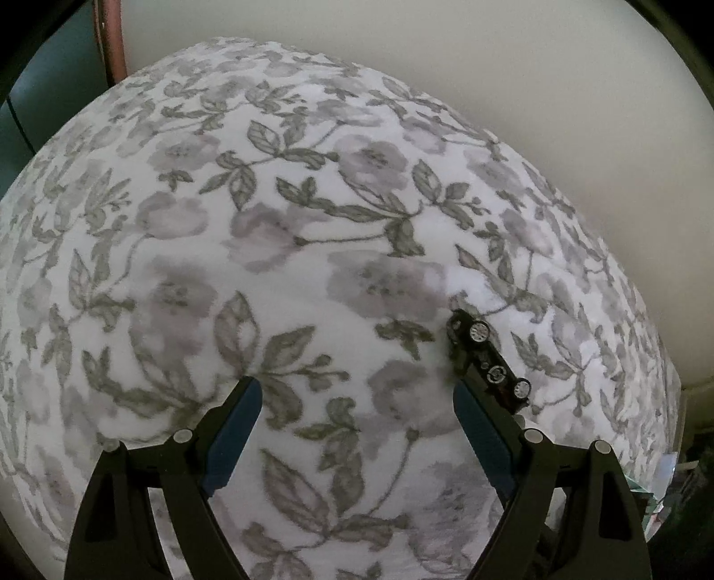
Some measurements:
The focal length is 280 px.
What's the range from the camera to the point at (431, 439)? 14.2 cm from the camera.
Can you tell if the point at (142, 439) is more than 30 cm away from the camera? nope
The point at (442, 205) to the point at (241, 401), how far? 19.6 cm
